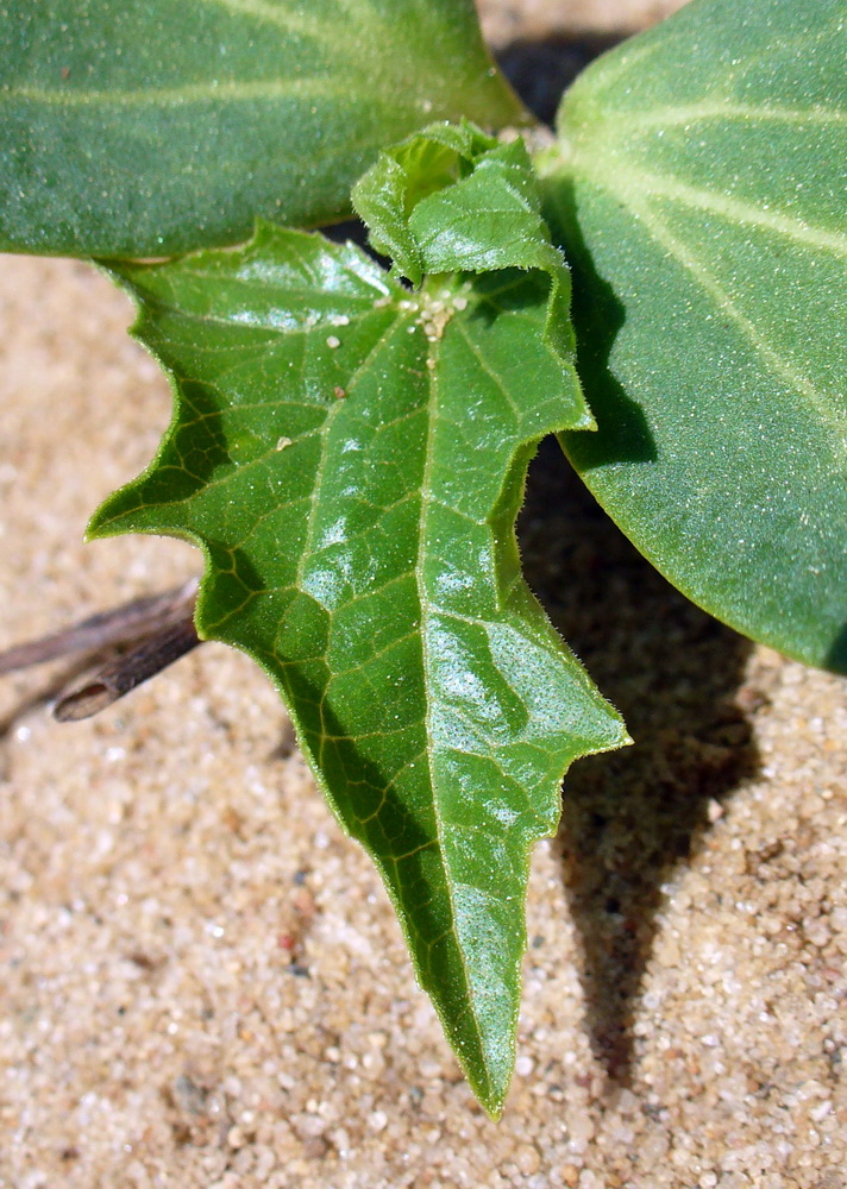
camera depth of the small green leaflet at 391,559 - 7.0 cm
est. distance the small green leaflet at 391,559 to the surface at 452,643 - 0.5 cm
the young curled leaf at 463,215–the surface at 129,730 distance - 3.7 cm
straight-line distance the surface at 634,379 to the surface at 38,502 - 4.5 cm
